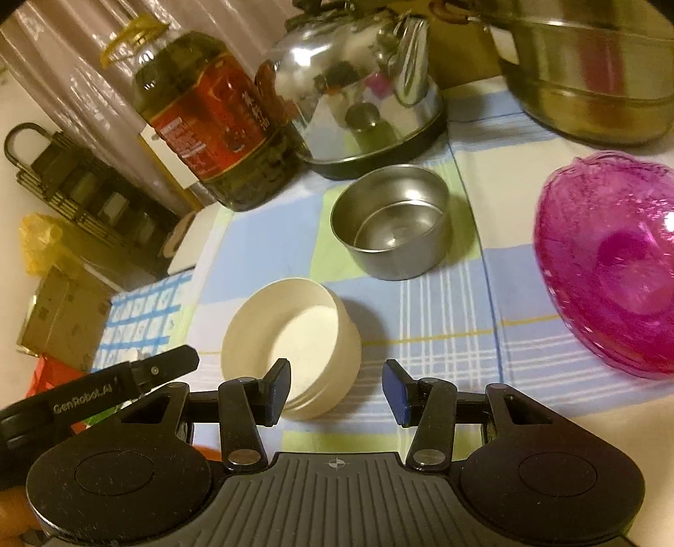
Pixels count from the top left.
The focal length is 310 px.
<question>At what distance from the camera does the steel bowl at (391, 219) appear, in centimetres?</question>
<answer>33.0 centimetres</answer>
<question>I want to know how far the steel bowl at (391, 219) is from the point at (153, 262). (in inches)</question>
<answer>79.6 inches</answer>
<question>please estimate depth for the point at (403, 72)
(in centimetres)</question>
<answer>25.5 centimetres</answer>
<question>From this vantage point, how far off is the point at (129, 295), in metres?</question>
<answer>1.238 metres</answer>
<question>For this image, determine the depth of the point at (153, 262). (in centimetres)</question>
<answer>187.5 centimetres</answer>
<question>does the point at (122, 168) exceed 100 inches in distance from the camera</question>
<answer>No</answer>
